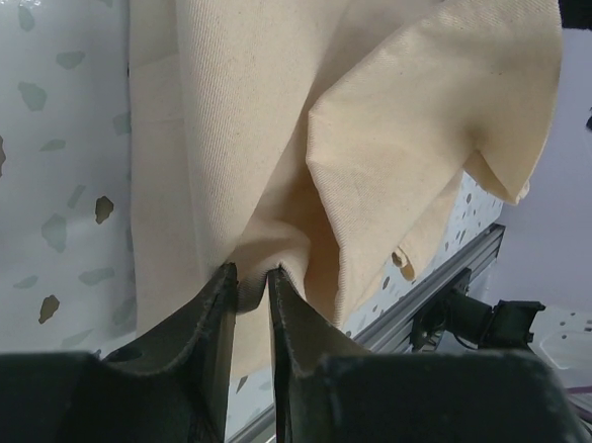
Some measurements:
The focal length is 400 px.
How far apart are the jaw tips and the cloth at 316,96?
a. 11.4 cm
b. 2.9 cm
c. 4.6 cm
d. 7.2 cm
d
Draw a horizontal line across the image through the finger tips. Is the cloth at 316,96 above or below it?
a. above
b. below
a
